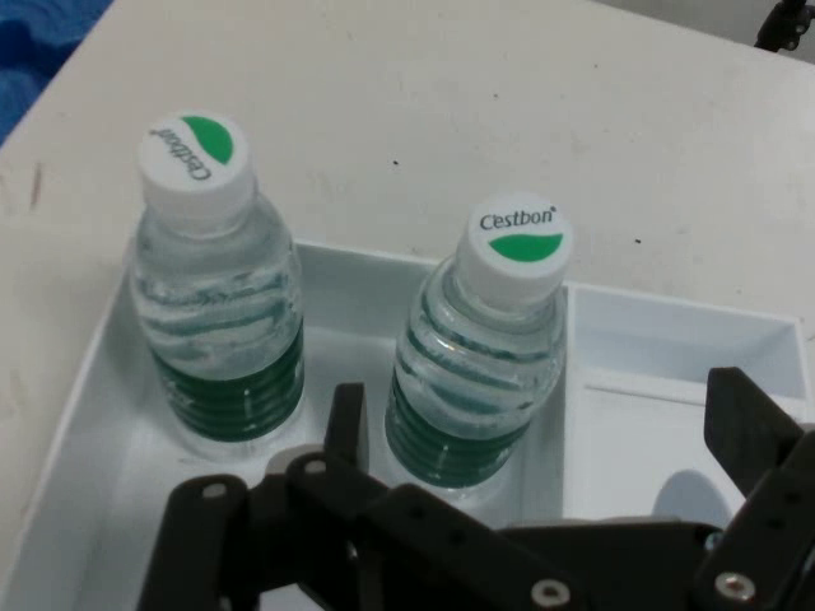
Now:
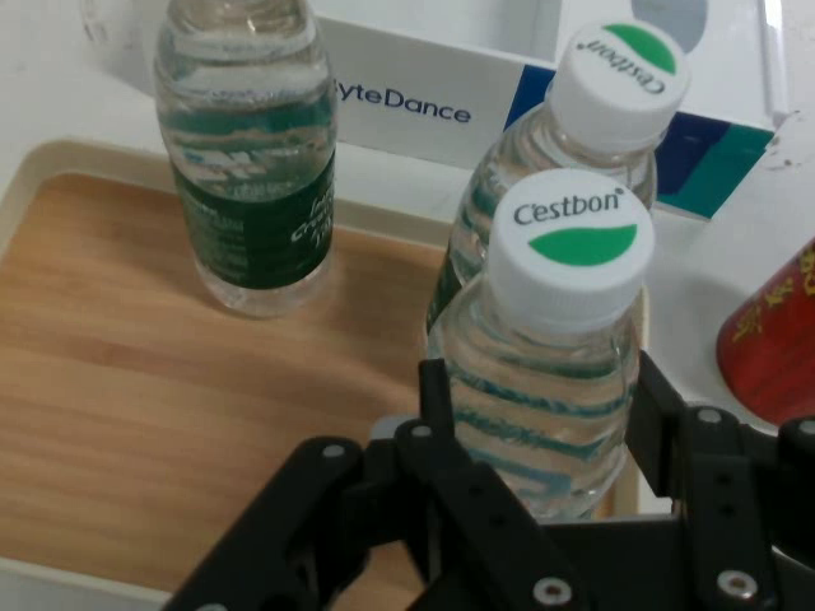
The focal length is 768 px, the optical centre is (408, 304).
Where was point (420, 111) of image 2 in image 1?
out of view
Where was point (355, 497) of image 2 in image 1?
moved
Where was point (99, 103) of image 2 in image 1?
out of view
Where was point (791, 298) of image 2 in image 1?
out of view
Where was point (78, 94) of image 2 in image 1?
out of view
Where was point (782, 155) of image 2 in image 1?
out of view
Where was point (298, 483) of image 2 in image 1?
on the gripper
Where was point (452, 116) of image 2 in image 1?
out of view
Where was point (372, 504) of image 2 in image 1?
moved
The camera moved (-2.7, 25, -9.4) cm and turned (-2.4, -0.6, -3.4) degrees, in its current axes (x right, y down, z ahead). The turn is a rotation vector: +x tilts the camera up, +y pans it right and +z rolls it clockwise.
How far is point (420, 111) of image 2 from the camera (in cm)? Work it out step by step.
In image 1: out of view, so can't triangulate
Depth by eye ~ 37.8 cm
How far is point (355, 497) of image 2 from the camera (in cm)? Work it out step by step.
In image 1: it moved, so can't triangulate
Depth by eye ~ 13.3 cm
